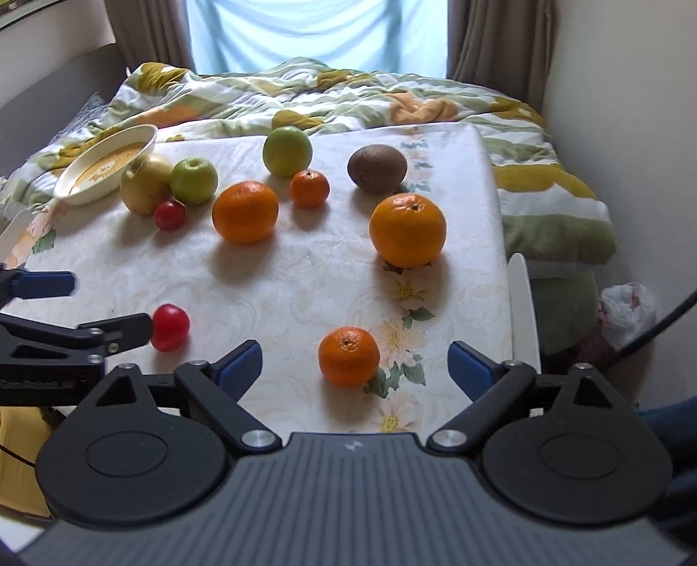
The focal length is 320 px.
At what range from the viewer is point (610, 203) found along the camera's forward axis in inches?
24.81

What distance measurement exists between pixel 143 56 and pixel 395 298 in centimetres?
178.7

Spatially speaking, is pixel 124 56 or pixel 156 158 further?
pixel 124 56

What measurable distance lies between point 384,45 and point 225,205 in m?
1.41

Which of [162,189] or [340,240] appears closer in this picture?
[340,240]

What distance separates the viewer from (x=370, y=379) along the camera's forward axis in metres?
0.18

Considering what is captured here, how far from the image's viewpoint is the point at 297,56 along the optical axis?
1.31 m

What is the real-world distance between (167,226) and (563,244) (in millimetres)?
519

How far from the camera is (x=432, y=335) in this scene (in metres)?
0.20

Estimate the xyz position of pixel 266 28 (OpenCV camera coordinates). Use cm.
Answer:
(-40.9, -115.2, 121.1)

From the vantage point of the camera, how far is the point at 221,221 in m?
0.25

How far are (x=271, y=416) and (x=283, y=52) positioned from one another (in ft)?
5.34

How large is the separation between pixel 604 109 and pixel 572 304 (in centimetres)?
59.2

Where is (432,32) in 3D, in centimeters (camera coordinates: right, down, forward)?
(36.2, -105.7, 115.1)

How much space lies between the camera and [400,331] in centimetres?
20.5

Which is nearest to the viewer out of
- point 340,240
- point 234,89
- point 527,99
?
point 340,240

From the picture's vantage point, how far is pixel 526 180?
0.47 meters

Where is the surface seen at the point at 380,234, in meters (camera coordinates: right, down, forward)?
(0.020, -0.023, 0.228)

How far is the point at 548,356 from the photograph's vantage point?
1.866 ft

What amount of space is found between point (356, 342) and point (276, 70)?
1295 mm

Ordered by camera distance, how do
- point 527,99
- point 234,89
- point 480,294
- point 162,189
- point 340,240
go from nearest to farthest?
1. point 480,294
2. point 340,240
3. point 162,189
4. point 234,89
5. point 527,99

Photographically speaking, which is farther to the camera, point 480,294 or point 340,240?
point 340,240

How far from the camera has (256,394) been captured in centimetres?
17.9
